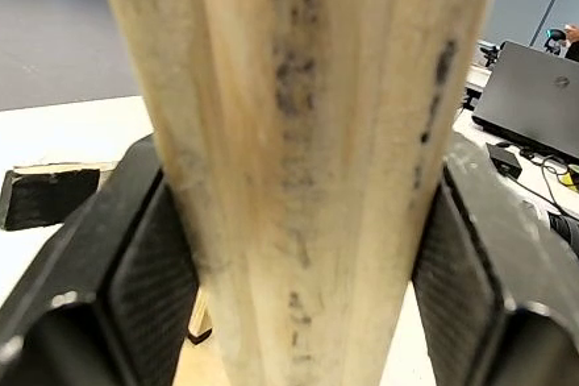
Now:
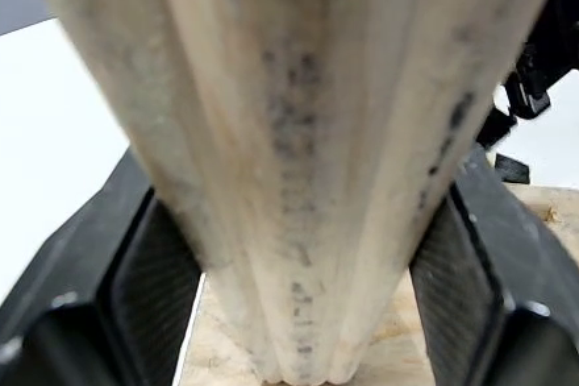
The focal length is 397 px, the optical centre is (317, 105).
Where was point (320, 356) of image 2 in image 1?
out of view
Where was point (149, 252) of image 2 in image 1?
on the gripper
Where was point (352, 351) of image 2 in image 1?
out of view
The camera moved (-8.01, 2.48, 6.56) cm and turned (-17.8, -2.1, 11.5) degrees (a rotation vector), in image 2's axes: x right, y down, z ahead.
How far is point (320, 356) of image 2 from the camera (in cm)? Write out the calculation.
In image 1: out of view, so can't triangulate
Depth: about 9.3 cm
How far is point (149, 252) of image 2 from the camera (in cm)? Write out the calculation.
In image 1: it moves with the camera, so can't triangulate
Depth: about 5.8 cm
